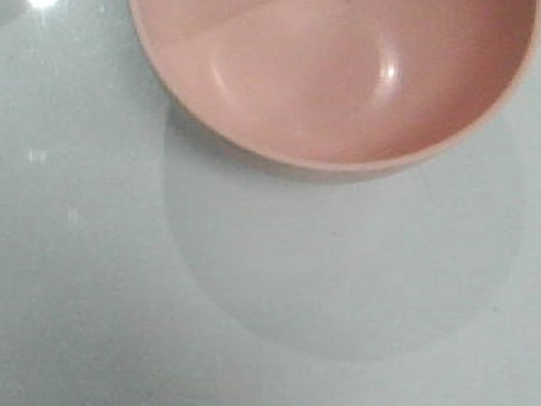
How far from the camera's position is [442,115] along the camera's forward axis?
28.2 centimetres

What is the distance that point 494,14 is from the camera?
29.2 cm

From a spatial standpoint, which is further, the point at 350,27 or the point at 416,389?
the point at 350,27

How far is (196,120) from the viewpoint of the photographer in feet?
0.808

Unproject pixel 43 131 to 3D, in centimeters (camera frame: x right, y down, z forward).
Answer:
(-8.5, -2.7, 30.7)

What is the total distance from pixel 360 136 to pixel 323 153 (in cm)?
1.5

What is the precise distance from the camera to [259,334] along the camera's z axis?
0.947 feet

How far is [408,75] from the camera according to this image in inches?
12.00

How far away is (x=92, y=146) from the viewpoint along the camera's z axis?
12.09 inches

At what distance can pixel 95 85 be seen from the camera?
316mm

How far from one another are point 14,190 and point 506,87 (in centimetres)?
17.1

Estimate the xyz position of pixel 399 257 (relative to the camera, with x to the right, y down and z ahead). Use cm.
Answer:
(4.7, 2.0, 30.5)

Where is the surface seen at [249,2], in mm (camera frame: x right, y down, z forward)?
(-8, -73, 309)

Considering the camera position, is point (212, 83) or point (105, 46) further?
point (105, 46)

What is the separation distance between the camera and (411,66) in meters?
0.306

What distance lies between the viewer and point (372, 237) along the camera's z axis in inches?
12.06

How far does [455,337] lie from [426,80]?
0.091 m

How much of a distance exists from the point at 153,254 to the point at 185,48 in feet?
0.240

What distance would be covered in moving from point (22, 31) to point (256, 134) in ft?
0.349

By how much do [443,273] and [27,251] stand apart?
5.89 inches
